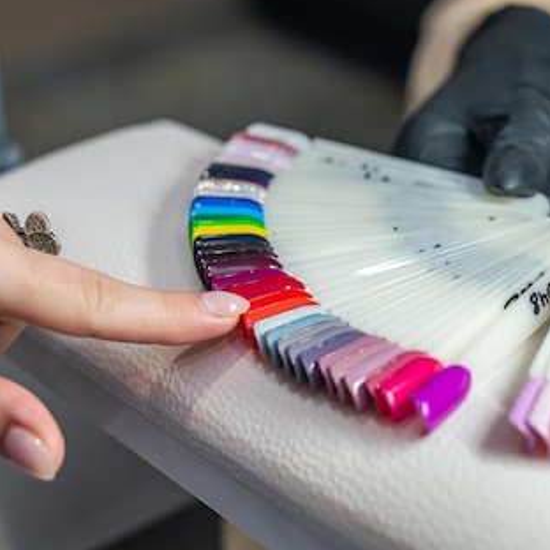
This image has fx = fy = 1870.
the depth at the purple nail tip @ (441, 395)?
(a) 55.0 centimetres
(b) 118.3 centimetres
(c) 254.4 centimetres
a
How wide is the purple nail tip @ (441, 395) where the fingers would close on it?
1.1 centimetres.
